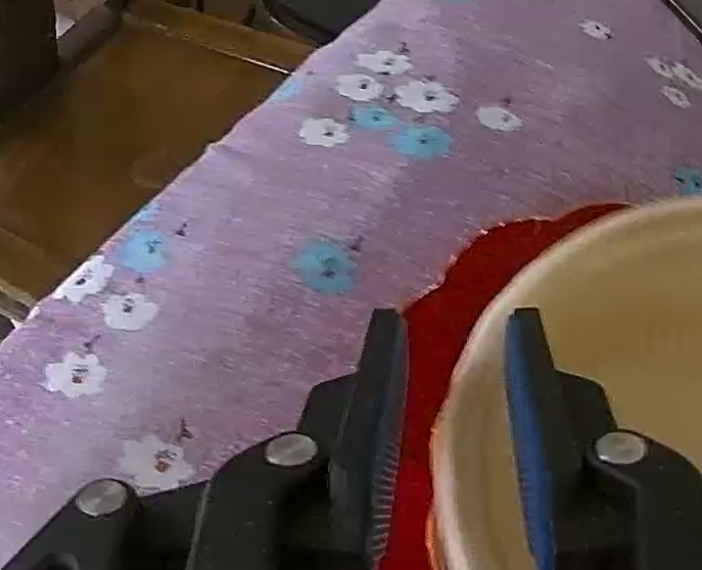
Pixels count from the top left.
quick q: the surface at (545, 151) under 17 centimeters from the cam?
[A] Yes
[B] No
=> [B] No
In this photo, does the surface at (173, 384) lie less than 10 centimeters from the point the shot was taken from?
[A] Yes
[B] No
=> [B] No
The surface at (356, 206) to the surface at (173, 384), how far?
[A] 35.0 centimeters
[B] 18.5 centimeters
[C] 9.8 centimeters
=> [C] 9.8 centimeters
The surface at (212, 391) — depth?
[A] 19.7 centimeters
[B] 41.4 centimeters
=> [A] 19.7 centimeters
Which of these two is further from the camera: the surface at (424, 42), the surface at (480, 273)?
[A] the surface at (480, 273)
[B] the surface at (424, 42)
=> [B] the surface at (424, 42)
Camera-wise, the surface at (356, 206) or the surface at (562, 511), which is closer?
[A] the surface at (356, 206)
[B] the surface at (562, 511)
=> [B] the surface at (562, 511)
